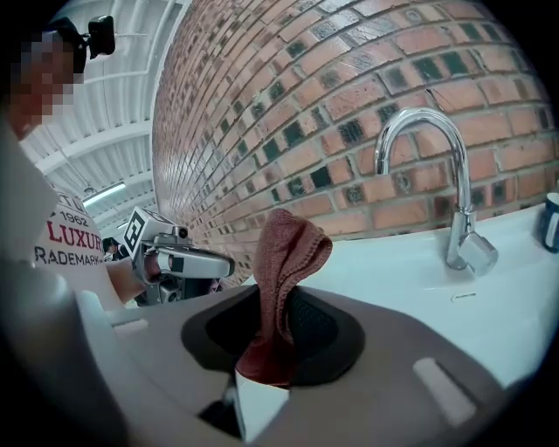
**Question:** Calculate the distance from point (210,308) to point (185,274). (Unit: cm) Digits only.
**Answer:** 10.8

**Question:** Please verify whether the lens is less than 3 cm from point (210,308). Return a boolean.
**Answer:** false

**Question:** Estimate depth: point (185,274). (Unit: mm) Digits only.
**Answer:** 136

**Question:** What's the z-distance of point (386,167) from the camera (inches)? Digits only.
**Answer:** 5.4

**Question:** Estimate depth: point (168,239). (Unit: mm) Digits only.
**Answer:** 167

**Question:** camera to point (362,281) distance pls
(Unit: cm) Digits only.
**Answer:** 23.1

